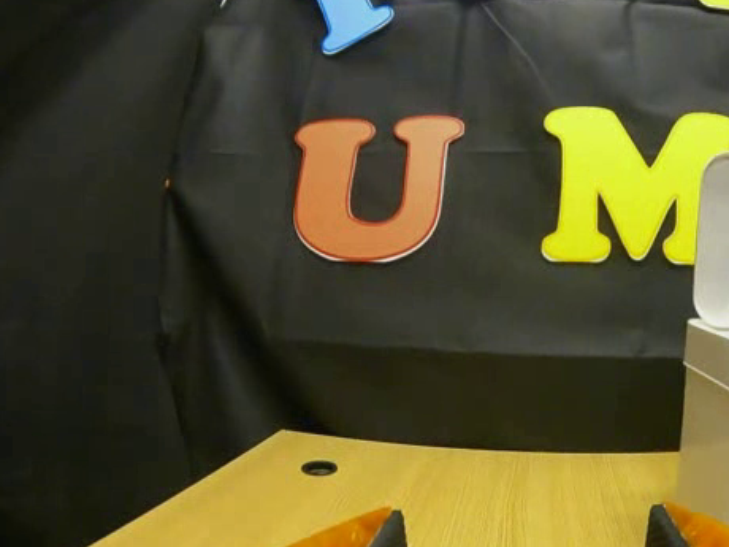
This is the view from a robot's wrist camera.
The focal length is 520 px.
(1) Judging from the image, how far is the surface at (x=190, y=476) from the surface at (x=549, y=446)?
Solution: 65.3 cm
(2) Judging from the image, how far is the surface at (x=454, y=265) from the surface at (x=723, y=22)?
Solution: 73.5 cm
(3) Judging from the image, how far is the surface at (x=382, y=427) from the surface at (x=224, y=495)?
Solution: 30.8 cm
